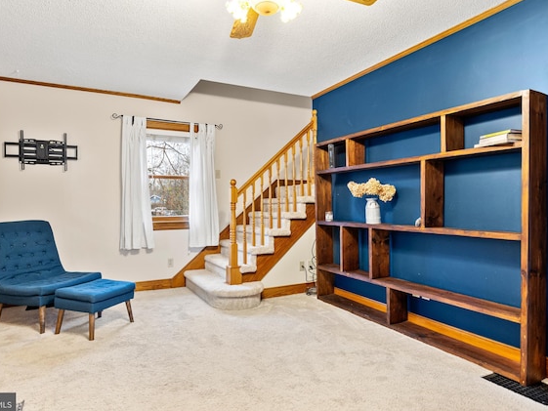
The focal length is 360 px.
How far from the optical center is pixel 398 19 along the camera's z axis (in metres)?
2.87

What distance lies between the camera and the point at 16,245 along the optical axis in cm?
360

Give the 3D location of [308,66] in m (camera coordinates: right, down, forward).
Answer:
(0.36, -1.47, 3.81)

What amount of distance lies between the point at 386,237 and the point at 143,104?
11.5 feet

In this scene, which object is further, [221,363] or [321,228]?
[321,228]

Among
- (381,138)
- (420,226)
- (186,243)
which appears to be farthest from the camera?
(186,243)

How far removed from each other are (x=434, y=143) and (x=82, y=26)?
311 centimetres

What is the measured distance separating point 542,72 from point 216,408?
2993 mm

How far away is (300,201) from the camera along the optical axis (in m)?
4.64

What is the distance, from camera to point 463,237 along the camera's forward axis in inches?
117

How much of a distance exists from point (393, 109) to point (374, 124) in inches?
11.0

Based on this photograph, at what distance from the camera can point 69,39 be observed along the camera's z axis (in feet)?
10.0

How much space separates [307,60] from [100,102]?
106 inches

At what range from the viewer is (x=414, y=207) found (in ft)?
11.2

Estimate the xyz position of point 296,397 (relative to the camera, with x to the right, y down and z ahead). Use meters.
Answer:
(0.13, 1.14, 2.11)

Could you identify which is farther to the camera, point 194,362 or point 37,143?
point 37,143

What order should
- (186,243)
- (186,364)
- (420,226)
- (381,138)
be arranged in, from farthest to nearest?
(186,243), (381,138), (420,226), (186,364)

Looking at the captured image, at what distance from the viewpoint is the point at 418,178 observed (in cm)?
336

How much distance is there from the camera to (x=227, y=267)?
410 centimetres

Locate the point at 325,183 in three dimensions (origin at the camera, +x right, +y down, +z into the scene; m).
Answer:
(0.62, -0.27, 4.34)

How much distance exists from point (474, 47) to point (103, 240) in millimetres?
4434

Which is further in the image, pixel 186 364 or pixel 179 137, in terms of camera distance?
pixel 179 137

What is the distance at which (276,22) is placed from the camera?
2.85m
